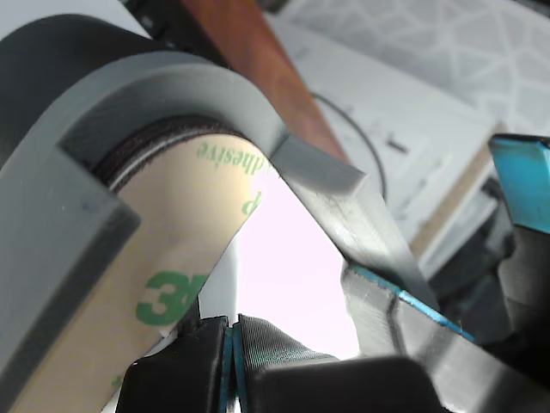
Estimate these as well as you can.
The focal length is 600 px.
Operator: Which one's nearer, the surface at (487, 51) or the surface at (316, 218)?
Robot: the surface at (316, 218)
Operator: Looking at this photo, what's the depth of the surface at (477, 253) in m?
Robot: 2.06 meters
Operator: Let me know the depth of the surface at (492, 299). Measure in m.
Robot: 2.03 meters
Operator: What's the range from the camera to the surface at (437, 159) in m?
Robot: 1.80 meters
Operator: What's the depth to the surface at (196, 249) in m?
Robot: 0.11 meters
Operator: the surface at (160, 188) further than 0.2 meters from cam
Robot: nope
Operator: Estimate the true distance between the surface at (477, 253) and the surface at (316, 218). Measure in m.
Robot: 2.05 meters
